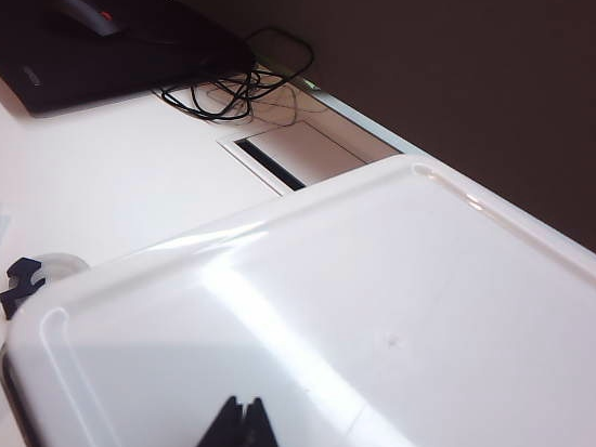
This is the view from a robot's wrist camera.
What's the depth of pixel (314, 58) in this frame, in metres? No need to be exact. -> 0.55 m.
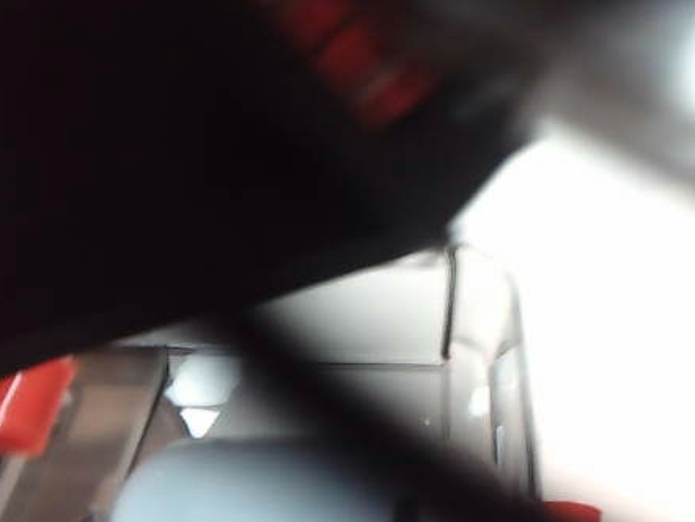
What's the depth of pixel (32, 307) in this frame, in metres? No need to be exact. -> 0.08 m.
